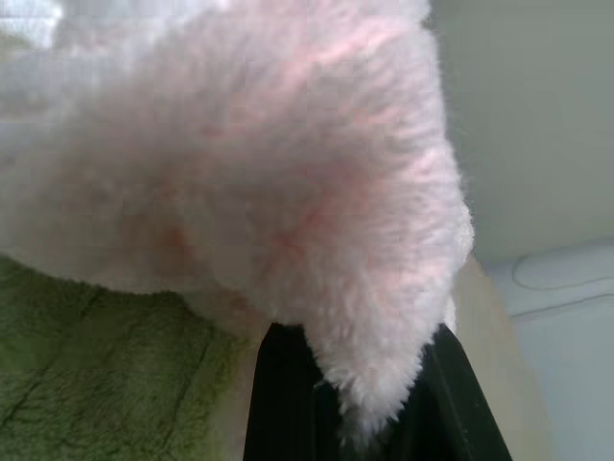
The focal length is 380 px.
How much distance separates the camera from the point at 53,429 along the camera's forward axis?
8.1 centimetres

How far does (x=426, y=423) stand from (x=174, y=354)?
6.6 cm

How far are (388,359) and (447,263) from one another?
0.018m

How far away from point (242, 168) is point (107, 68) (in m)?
0.036

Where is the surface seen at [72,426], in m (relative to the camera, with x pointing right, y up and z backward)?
(-0.051, -0.043, -0.081)

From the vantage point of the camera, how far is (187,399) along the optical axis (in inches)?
3.80

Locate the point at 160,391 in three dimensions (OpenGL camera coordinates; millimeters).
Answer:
(-37, -40, -95)

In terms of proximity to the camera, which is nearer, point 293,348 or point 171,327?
point 293,348

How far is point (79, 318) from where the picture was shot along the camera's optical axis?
8.9 cm

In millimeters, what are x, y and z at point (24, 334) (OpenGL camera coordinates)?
(-61, -22, -80)

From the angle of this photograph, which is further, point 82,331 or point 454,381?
point 82,331

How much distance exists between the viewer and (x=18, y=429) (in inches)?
3.13

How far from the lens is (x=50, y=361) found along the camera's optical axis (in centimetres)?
8.3

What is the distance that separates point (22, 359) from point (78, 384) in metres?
0.012

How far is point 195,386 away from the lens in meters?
0.098

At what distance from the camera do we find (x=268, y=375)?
6.1 cm

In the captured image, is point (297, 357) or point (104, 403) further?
point (104, 403)

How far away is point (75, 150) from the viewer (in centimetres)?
7.5

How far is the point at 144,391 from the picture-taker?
3.64 inches
